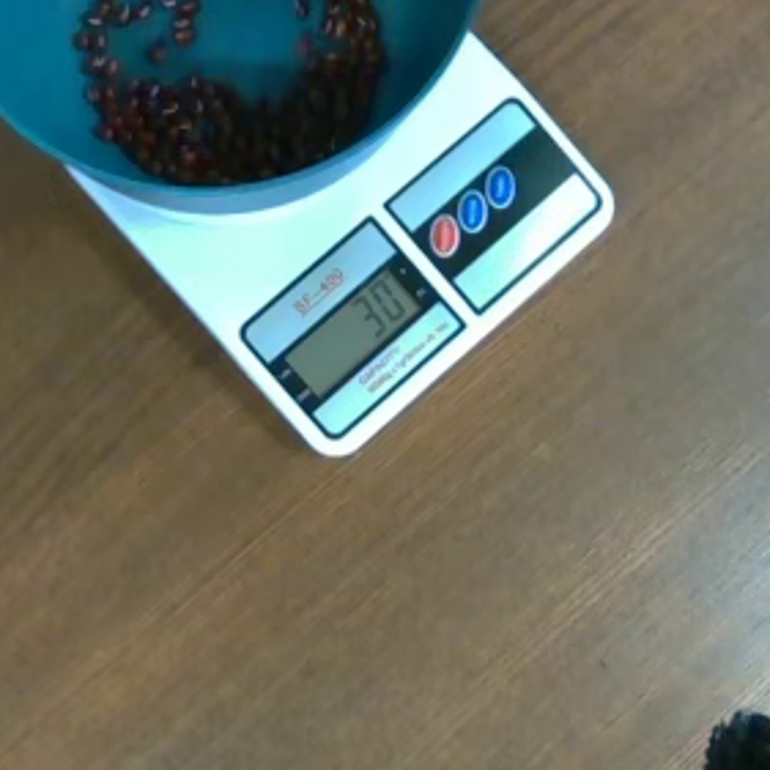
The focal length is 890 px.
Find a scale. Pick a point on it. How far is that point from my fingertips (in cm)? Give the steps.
Where the fingertips would meet: at (299, 754), depth ≈ 9.5 cm
Scale: at (352, 286), depth ≈ 33.5 cm
Forward = object depth - fingertip depth = 33.5 - 9.5 = 24.0 cm
Right of the fingertips ≈ 1.7 cm
Down from the fingertips ≈ -9.1 cm
Straight-line distance = √(forward² + right² + down²) = √(24.0² + 1.7² + (-9.1)²) = 25.7 cm
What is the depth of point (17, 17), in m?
0.297
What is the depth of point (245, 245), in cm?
33.4
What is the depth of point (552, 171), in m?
0.341
